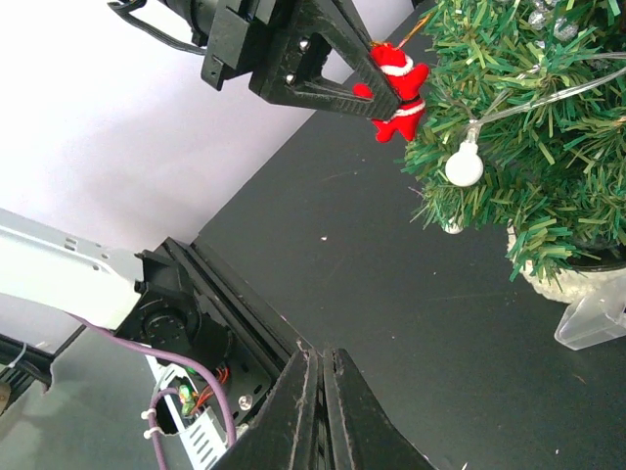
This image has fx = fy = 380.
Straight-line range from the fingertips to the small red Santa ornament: 17.3 cm.
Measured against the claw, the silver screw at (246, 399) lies left.
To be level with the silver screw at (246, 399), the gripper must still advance 21.1 cm.
